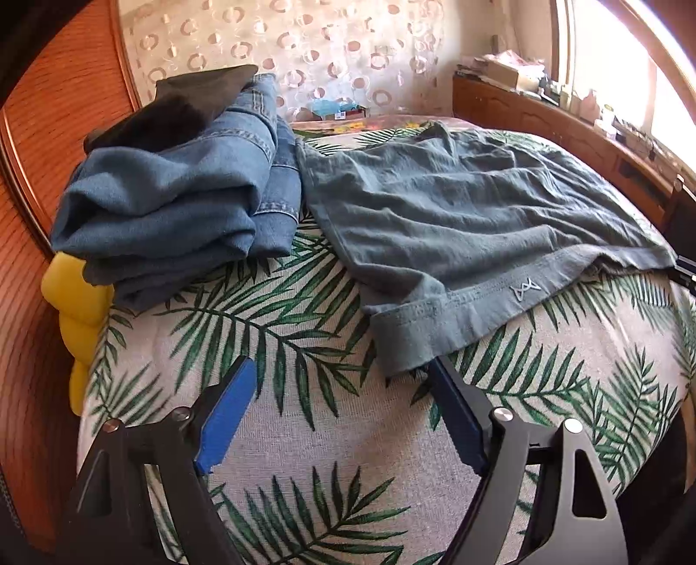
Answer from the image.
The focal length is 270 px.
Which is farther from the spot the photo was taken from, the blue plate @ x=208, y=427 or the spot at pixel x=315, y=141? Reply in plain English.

I can't answer that: there isn't a blue plate in the photo.

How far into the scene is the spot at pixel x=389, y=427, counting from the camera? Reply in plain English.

Its depth is about 103 mm.

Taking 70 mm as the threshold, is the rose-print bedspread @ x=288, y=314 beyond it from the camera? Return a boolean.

There isn't a rose-print bedspread in this view.

